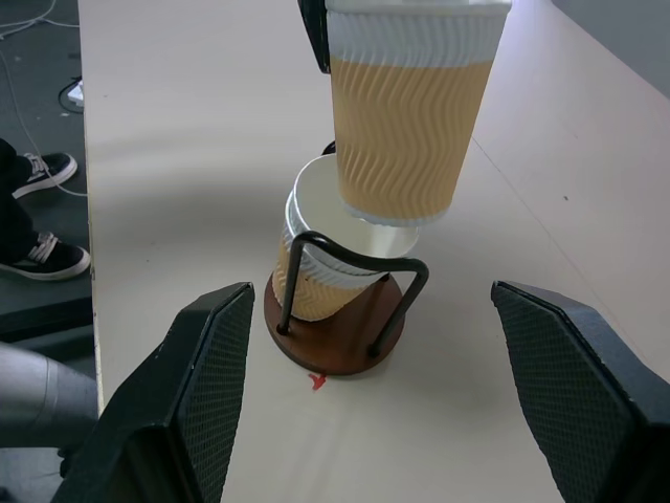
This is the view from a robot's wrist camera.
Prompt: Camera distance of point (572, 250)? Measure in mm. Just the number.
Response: 394

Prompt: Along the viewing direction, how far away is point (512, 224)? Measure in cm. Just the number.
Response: 40.0

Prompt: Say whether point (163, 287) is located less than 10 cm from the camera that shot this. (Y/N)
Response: N

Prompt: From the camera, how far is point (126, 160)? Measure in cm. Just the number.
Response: 35.8

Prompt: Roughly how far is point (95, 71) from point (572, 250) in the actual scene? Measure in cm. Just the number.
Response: 50.8

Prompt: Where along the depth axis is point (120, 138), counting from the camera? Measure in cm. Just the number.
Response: 37.2

